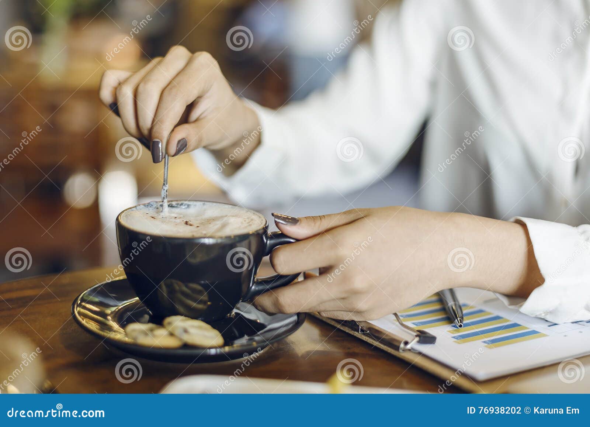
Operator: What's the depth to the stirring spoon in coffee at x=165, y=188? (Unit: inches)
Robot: The stirring spoon in coffee at x=165, y=188 has a depth from the camera of 22.1 in.
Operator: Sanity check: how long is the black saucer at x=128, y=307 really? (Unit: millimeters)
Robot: Measured along its longest side, the black saucer at x=128, y=307 is about 150 mm.
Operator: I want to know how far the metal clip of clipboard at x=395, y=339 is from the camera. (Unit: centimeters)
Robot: The depth of the metal clip of clipboard at x=395, y=339 is 50.0 cm.
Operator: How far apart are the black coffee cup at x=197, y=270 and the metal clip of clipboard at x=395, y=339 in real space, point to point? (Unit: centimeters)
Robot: The black coffee cup at x=197, y=270 and the metal clip of clipboard at x=395, y=339 are 13.7 cm apart.
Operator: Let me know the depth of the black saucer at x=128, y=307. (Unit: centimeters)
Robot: Looking through the camera, the black saucer at x=128, y=307 is about 53.1 cm away.
